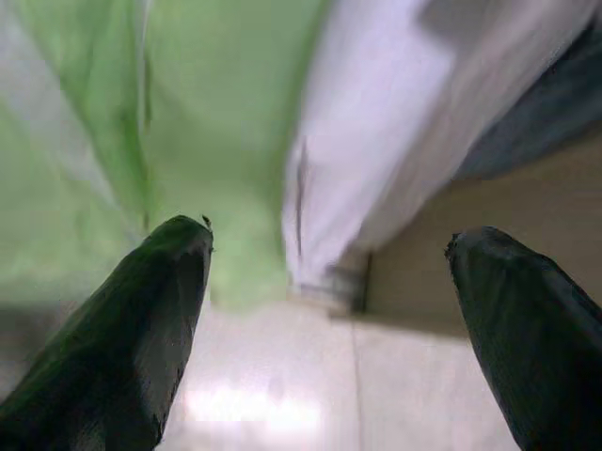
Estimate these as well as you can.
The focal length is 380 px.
**Please give distance of the spot at pixel 344,384 from the spot at pixel 485,229. (in centimeters) Leave out the unit.**
62.6

**Given the spot at pixel 203,282 and the spot at pixel 344,384, return the one farther from the camera.**
spot at pixel 344,384

**Give me the range from the camera to the spot at pixel 400,429. (in centimeters) Leave out the unit.**
67.6

**Depth to the spot at pixel 490,371, please. (in centimeters) Leave out the unit.**
8.1

**Could you work out the distance between the spot at pixel 547,287 and the spot at pixel 203,282? (in centimeters) Leave out the unit.**
7.4

**Checking: how far is the spot at pixel 547,287 from my camera right now? (in centimeters) Leave out the unit.**
6.7

**What's the z-distance of the spot at pixel 485,229 from the camera? (in centimeters) Leave out the unit.**
9.3

